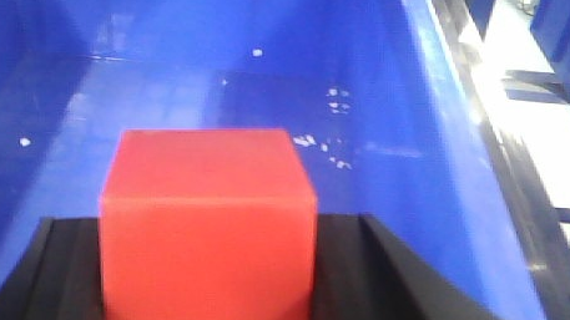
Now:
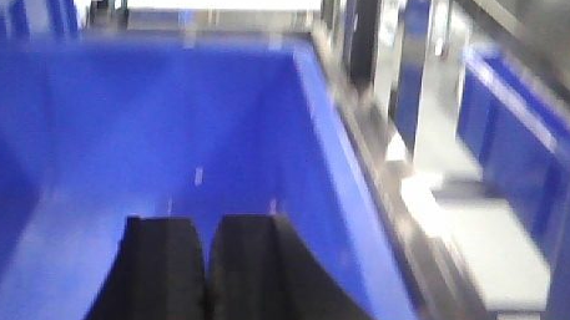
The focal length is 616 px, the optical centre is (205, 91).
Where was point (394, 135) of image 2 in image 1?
[468, 24]
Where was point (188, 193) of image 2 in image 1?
[246, 73]
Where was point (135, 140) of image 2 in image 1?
[194, 8]
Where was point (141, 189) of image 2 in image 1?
[196, 61]
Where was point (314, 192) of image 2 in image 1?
[396, 83]
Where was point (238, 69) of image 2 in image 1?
out of view
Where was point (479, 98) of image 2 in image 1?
out of view
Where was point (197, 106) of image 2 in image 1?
out of view
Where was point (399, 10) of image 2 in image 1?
out of view
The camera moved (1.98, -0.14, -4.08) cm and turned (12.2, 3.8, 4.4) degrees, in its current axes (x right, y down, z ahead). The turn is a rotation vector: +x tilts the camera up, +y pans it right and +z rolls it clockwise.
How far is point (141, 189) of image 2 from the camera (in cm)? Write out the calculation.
In image 1: (196, 61)
Lens distortion: small
With the camera's turn undone = (196, 61) rotated by (-12.2, -3.8, -4.4) degrees = (157, 196)
Parallax in x = 157 - 141 = 16 px
Pixels from centre = 157 - 205 = -48 px
Depth = (focal length · move right - pixels from centre · move ahead) / parallax = (616 · 1.98 - (-48) · (-4.08)) / 16 = (1219.68 - 195.84) / 16 = 1023.84 / 16 = 64.0 cm
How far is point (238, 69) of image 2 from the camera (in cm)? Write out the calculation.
In image 1: out of view, so can't triangulate
Depth by eye ≈ 57.8 cm
